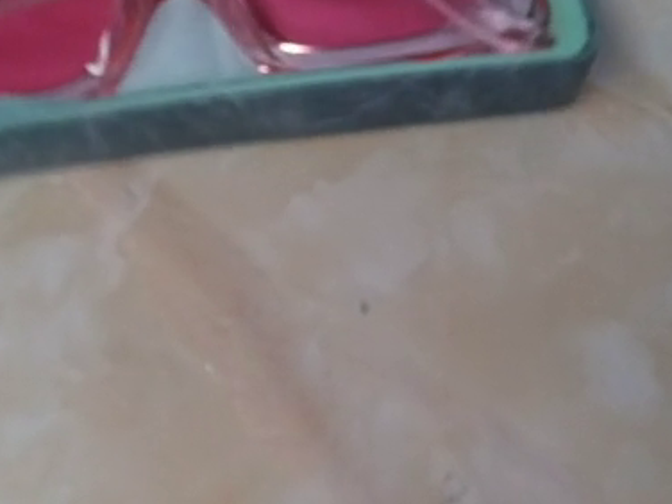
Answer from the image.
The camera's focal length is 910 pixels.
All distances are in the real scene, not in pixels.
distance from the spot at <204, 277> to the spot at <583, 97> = 8.3 centimeters
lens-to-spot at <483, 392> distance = 15.4 centimeters
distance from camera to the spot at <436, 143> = 17.5 centimeters
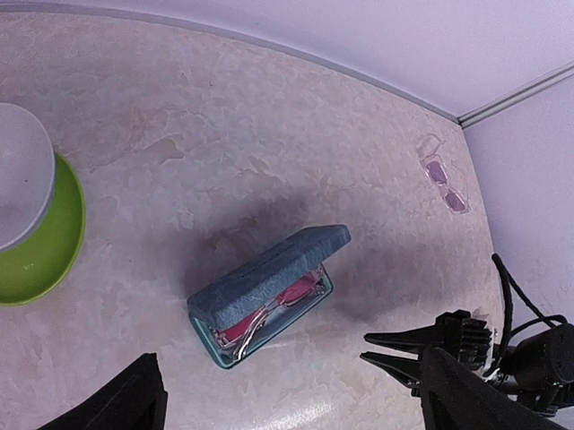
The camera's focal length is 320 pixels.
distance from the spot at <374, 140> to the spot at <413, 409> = 45.3 centimeters
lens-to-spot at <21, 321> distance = 19.5 centimeters
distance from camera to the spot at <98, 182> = 26.6 centimeters
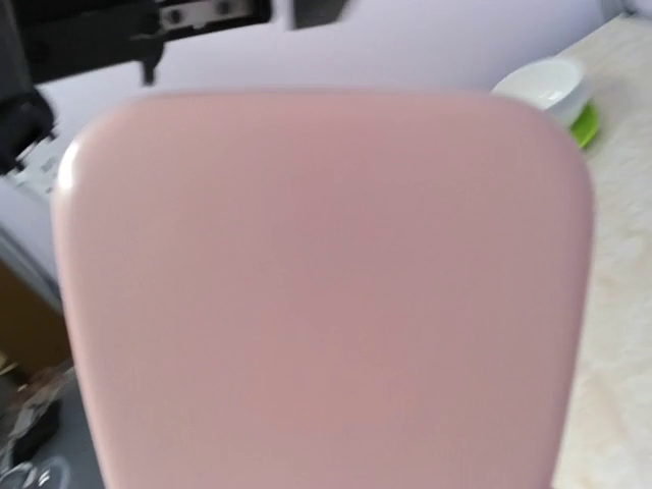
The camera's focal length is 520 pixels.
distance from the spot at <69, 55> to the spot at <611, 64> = 69.9 centimeters
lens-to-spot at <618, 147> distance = 52.0 centimeters
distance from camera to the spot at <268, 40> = 69.6 centimeters
